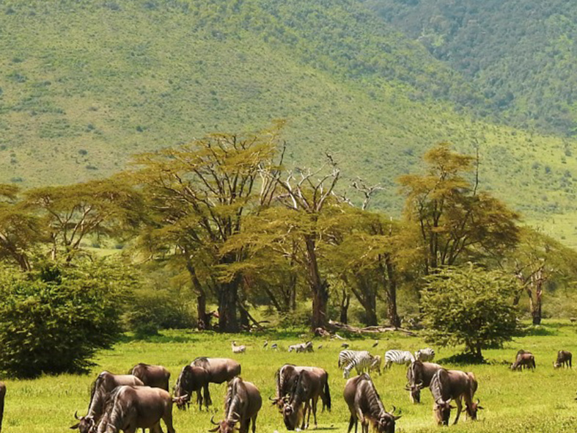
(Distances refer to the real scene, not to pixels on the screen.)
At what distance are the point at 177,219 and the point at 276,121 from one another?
1031cm

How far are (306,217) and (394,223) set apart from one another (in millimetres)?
11158

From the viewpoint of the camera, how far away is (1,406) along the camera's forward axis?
25.5 m

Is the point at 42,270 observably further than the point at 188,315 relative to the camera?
No

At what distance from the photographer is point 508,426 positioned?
2442cm

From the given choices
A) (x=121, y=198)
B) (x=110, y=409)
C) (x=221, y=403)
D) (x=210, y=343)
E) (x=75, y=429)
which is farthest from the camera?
(x=121, y=198)

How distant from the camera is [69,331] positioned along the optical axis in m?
41.9

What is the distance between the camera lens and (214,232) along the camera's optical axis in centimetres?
7487

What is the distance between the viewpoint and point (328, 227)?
67.6 meters

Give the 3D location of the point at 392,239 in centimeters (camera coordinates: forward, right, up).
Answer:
(7007, 647, -144)

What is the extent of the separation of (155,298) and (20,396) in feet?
141

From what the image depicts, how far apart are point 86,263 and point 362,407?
2633 cm

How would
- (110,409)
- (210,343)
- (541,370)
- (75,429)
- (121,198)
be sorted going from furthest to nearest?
(121,198) → (210,343) → (541,370) → (75,429) → (110,409)

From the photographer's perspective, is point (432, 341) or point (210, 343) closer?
point (432, 341)

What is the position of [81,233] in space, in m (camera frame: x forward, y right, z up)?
(72.80, -13.37, -1.07)

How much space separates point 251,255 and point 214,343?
9.72 metres

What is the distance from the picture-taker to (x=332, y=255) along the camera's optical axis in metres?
73.2

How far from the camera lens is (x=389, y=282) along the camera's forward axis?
75.6 meters

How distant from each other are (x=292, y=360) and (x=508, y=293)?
9.89 m

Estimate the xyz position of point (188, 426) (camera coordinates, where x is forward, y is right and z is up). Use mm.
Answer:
(26898, -2399, -4998)

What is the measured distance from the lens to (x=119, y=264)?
53528mm

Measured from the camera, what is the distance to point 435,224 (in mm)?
69698

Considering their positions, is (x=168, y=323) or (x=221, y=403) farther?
(x=168, y=323)
